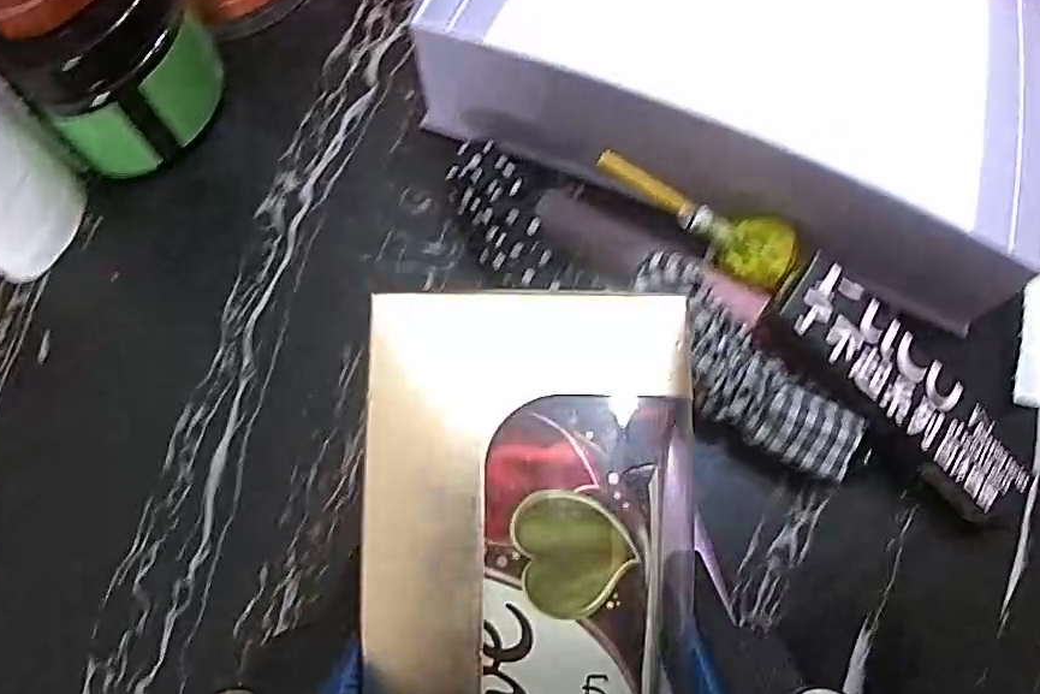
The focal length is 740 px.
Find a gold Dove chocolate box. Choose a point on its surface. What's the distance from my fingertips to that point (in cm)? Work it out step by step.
Where the fingertips would meet: at (516, 567), depth ≈ 13.1 cm
Gold Dove chocolate box: at (524, 481), depth ≈ 9.3 cm
Forward = object depth − fingertip depth = 9.3 − 13.1 = -3.8 cm
Right of the fingertips ≈ 0.1 cm
Down from the fingertips ≈ -2.1 cm
Distance = √(forward² + right² + down²) = √((-3.8)² + 0.1² + (-2.1)²) = 4.3 cm
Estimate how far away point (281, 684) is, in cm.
8.4
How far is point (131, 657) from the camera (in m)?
0.22
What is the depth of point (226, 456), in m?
0.24
